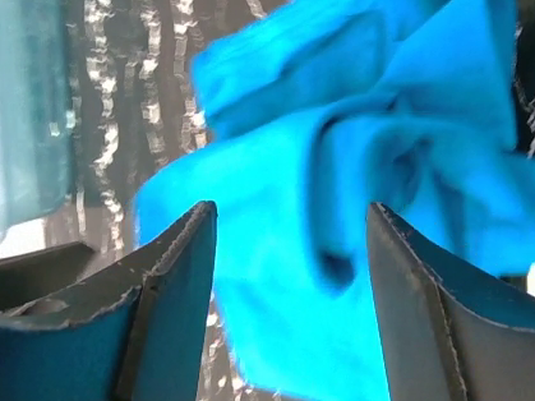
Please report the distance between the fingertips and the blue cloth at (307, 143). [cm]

Something like 2.9 cm.

